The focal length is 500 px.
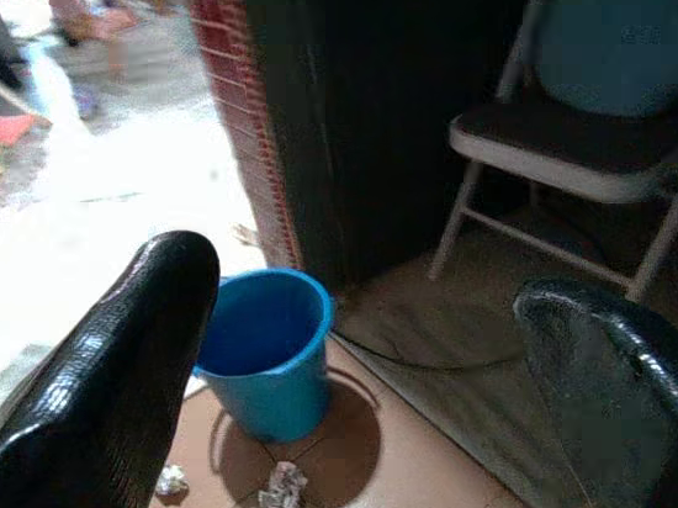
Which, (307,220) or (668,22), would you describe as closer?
(668,22)

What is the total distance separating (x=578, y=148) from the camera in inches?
32.81

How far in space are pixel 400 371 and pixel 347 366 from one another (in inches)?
4.60

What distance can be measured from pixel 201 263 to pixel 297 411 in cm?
85.3

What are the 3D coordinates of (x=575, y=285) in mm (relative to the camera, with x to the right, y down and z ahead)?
(41, 6, 88)

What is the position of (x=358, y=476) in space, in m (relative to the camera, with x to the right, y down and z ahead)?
(0.034, 0.402, 0.896)

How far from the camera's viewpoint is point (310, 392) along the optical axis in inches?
35.13

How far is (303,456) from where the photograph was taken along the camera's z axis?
93.7 centimetres

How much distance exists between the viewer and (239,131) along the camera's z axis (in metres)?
1.003

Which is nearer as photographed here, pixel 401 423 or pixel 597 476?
pixel 597 476

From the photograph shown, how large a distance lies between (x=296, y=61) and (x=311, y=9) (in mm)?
87

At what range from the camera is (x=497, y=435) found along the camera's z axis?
90.6 cm

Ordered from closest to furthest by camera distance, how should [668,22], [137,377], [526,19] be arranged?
1. [137,377]
2. [668,22]
3. [526,19]

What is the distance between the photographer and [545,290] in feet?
0.302

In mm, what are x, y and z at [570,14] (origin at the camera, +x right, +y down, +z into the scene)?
(415, -431, 908)

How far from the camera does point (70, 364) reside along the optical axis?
61 millimetres

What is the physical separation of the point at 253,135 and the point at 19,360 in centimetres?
85.3

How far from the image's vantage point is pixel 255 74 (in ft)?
2.831

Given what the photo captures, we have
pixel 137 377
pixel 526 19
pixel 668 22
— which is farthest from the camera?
pixel 526 19

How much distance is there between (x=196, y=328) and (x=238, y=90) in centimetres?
89.1

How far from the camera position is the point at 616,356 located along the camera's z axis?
0.072 metres

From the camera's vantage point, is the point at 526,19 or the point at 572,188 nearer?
the point at 572,188
